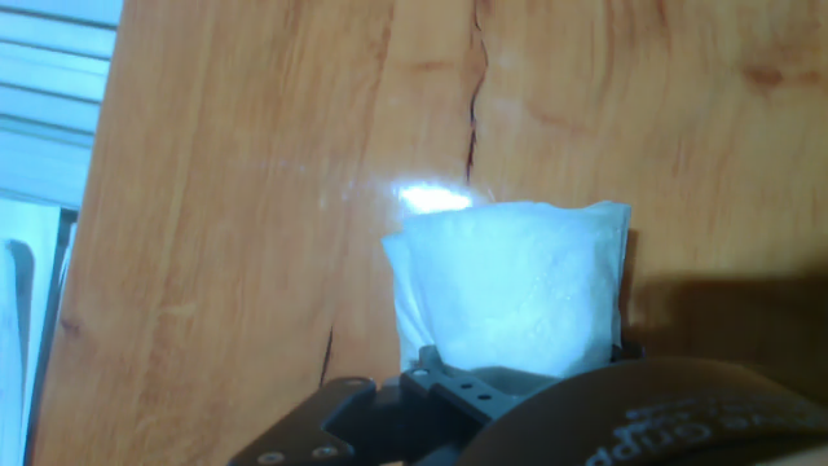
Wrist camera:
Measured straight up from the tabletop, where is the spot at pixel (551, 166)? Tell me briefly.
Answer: Its height is 0.0 cm.
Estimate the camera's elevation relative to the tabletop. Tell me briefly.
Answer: It's 31.1 cm up.
